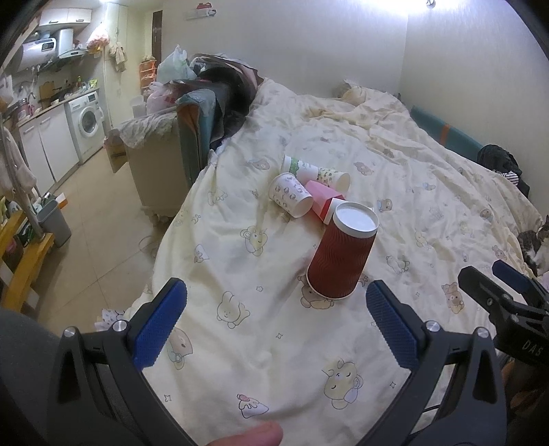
depth reading for the bed @ (429,178) ... 61.5 cm
distance between the bed @ (429,178) and the white patterned cup @ (290,199) ... 59.2 cm
depth reading for the white patterned cup @ (290,199) ... 39.0 cm
the point at (393,109) or the pink cup @ (321,197) in front ... the pink cup @ (321,197)
closest between the point at (163,338) and the point at (404,248) ... the point at (163,338)
the point at (350,127) camera distance ... 100.0 cm
the point at (155,263) range from camera ... 30.3 cm
